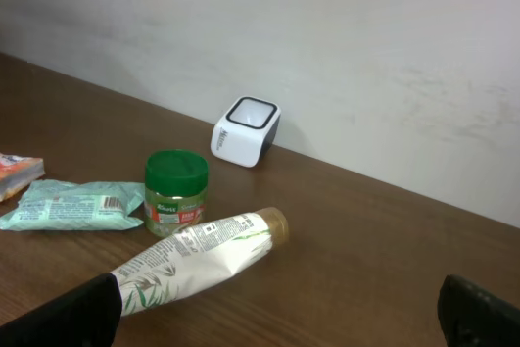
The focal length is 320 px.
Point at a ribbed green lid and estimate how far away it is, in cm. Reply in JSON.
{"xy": [176, 167], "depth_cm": 33.5}
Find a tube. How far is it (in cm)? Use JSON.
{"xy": [210, 251], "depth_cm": 30.3}
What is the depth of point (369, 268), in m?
0.388
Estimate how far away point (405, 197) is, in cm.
58.1
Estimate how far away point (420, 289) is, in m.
0.371
